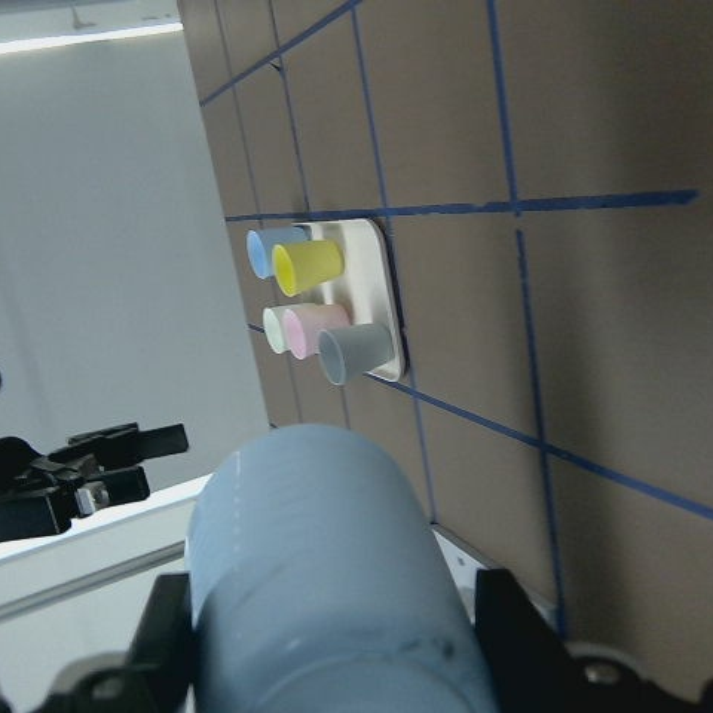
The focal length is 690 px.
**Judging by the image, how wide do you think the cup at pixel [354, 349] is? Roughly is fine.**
Looks like 6 centimetres.

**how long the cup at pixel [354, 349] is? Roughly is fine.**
Around 10 centimetres long.

